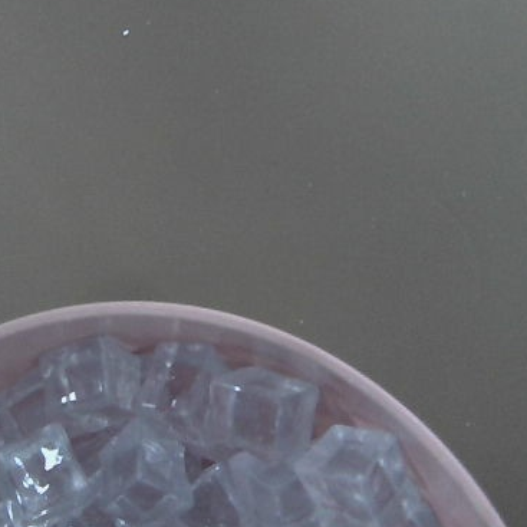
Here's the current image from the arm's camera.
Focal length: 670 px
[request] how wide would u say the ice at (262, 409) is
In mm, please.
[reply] 29 mm.
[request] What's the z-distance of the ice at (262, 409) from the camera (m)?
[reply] 0.185 m.
